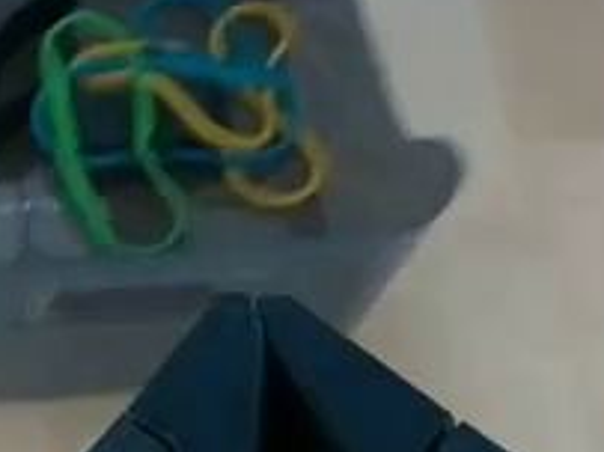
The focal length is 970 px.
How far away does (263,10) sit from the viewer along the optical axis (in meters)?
0.325

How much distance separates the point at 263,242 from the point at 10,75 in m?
0.092

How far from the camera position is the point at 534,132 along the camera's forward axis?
32.2 cm

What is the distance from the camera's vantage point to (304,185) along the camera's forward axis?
290mm

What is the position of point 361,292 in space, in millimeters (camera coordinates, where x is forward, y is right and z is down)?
(224, 12, 15)

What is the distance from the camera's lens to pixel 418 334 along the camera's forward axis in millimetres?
275

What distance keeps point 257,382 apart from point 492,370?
19.8 centimetres

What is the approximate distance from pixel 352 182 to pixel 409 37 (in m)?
0.074

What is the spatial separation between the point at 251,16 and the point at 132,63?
6.2cm

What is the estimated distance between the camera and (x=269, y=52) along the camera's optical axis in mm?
319

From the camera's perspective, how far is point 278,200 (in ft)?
0.935

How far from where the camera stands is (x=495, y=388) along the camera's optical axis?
0.271 meters

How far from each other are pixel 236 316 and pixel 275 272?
9.9cm

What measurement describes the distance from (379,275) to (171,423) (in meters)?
0.143

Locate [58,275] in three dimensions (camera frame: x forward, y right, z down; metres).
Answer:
(0.183, -0.048, 0.010)

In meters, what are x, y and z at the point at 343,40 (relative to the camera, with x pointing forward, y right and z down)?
(0.282, 0.011, -0.054)

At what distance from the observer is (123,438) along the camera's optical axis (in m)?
0.071

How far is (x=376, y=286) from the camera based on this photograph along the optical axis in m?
0.226

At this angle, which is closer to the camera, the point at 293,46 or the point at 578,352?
the point at 578,352
